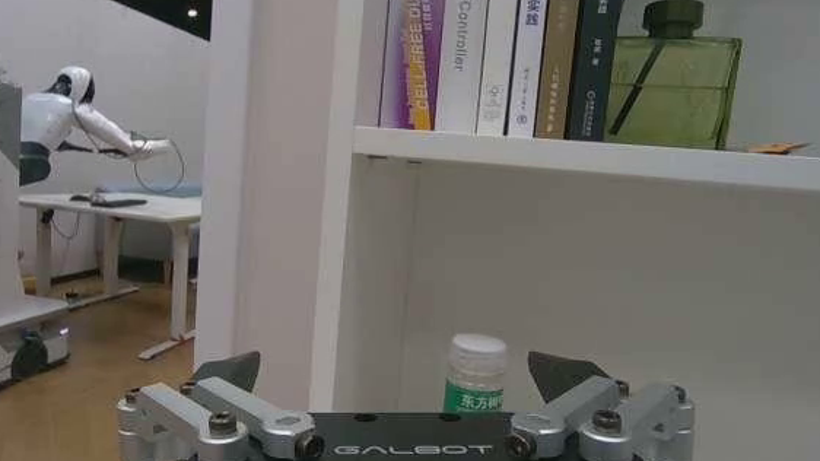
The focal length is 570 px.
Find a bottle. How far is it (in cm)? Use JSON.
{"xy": [477, 355], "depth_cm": 39.2}
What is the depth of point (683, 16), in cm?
42.3
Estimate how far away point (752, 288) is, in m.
0.53
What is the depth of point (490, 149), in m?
0.36
